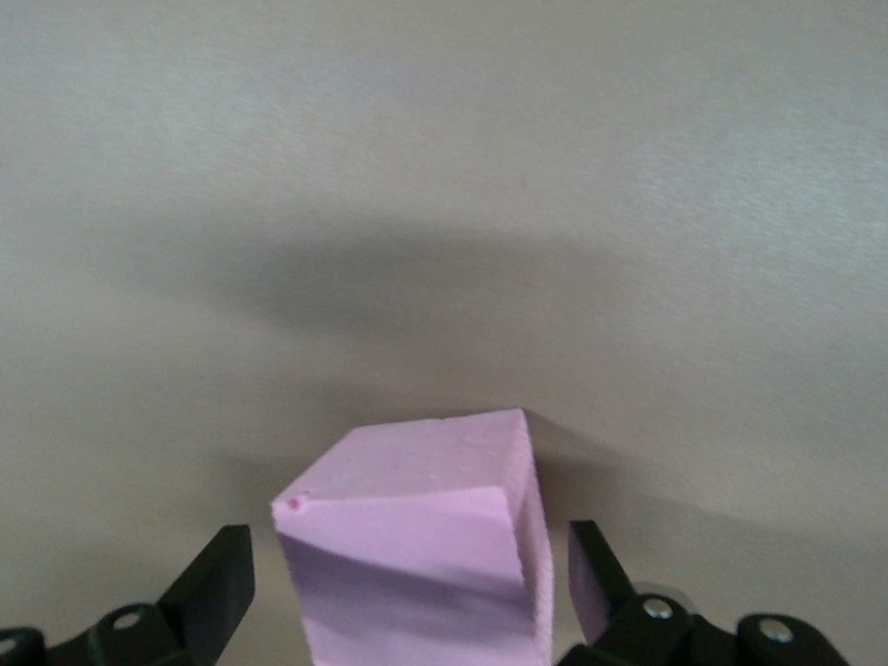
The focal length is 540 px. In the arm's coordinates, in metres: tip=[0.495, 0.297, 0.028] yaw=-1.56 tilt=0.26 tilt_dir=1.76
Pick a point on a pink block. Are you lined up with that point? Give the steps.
Pink block: pixel (415, 554)
Spot straight below the gripper: (411, 530)
Gap right in the picture ≈ 0.012 m
Gap up in the picture ≈ 0.015 m (measured parallel to the ground, though from here the point appears below the landing spot)
Picture right, in the arm's axes = (cos(yaw), sin(yaw)) = (cos(-1.56), sin(-1.56)) = (0.011, -1.000)
Picture up, in the arm's axes = (-sin(yaw), cos(yaw)) = (1.000, 0.011)
Move = gap right * picture right + gap up * picture up = 0.012 * (0.011, -1.000) + 0.015 * (1.000, 0.011) = (0.015, -0.012) m
New position = tip + move = (0.495, 0.297) + (0.015, -0.012) = (0.510, 0.285) m
Length of the move = sqrt(0.015^2 + (-0.012)^2) = 0.019 m
Lined up (within 0.02 m)? 0.019 < 0.02, so yes
